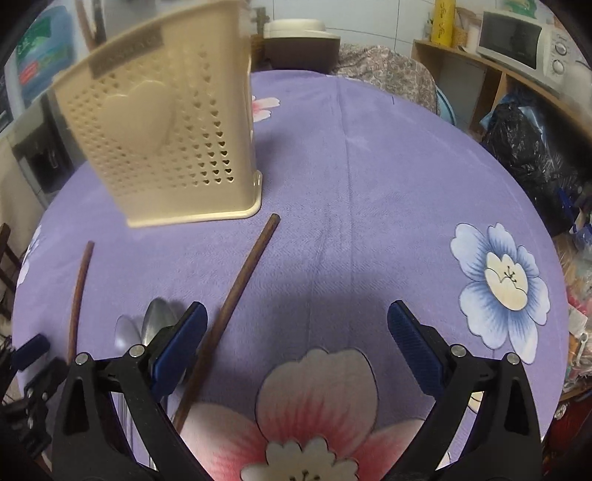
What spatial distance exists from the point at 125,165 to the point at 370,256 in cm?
18.8

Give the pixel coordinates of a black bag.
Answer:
[525,147]

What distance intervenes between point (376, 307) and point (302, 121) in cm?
25.4

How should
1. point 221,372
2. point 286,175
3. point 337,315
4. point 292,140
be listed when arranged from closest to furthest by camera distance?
point 221,372 → point 337,315 → point 286,175 → point 292,140

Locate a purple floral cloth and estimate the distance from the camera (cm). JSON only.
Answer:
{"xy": [369, 185], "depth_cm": 19.8}

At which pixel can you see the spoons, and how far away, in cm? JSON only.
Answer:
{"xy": [153, 326], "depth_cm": 10.1}

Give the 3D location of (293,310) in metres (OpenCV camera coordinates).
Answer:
(-0.002, 0.043, 0.131)

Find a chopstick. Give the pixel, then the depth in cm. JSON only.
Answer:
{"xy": [236, 292], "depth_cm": 13.3}

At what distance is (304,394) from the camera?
100 millimetres

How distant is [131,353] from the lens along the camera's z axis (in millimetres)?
60

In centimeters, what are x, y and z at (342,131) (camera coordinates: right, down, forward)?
(5.8, -13.7, 26.4)

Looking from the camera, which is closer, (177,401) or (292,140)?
(177,401)

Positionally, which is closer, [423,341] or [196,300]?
[423,341]

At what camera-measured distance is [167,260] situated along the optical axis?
0.151 m

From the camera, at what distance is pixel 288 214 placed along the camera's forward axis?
17.7cm

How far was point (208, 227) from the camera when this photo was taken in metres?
0.170

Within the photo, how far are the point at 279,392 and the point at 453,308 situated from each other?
0.125 meters

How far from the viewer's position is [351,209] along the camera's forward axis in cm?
18.0

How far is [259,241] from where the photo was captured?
155mm

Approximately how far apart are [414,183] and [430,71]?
1.171 m

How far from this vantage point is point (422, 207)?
182 mm
